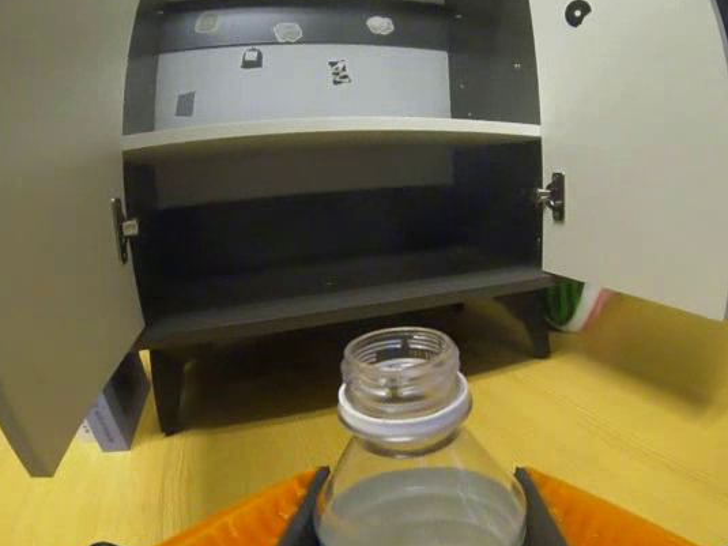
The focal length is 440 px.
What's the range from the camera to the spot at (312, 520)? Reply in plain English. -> The estimated depth of the spot at (312, 520) from the camera is 0.110 meters.
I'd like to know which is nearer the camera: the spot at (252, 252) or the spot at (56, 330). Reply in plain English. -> In this photo, of the spot at (252, 252) and the spot at (56, 330), the one closer to the camera is the spot at (56, 330).
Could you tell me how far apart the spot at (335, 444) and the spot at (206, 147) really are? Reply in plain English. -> A straight line from the spot at (335, 444) to the spot at (206, 147) would be 0.364 meters long.
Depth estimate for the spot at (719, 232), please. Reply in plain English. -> The spot at (719, 232) is at a depth of 0.262 meters.
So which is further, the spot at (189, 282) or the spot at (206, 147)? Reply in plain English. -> Of the two, the spot at (189, 282) and the spot at (206, 147), the farther is the spot at (189, 282).
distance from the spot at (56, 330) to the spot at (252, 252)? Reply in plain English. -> The distance separating the spot at (56, 330) and the spot at (252, 252) is roughly 0.432 meters.
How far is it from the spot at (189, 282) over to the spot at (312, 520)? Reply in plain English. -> distance from the spot at (189, 282) to the spot at (312, 520) is roughly 0.526 meters
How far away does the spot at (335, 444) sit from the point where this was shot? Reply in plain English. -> The spot at (335, 444) has a depth from the camera of 0.397 meters.
